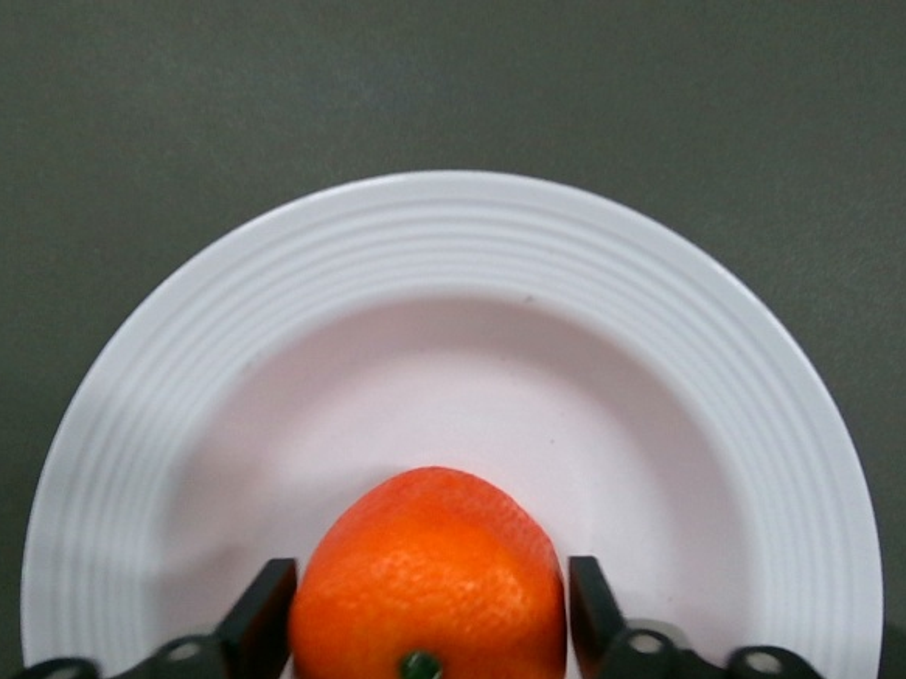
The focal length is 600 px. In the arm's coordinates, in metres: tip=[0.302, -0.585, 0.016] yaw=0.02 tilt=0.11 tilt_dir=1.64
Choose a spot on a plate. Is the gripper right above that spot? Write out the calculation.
Plate: pixel (468, 249)
Spot straight below the gripper: (434, 607)
Gap right in the picture ≈ 0.012 m
Gap up in the picture ≈ 0.096 m
Picture right, in the arm's axes = (cos(yaw), sin(yaw)) = (cos(0.02), sin(0.02)) = (1.000, 0.020)
Picture up, in the arm's axes = (-sin(yaw), cos(yaw)) = (-0.020, 1.000)
Move = gap right × picture right + gap up × picture up = 0.012 × (1.000, 0.020) + 0.096 × (-0.020, 1.000) = (0.010, 0.096) m
Target = tip + move = (0.302, -0.585) + (0.010, 0.096) = (0.312, -0.489) m
Length of the move = √(0.010² + 0.096²) = 0.097 m
Lined up (within 0.02 m)? 0.097 ≥ 0.02, so no
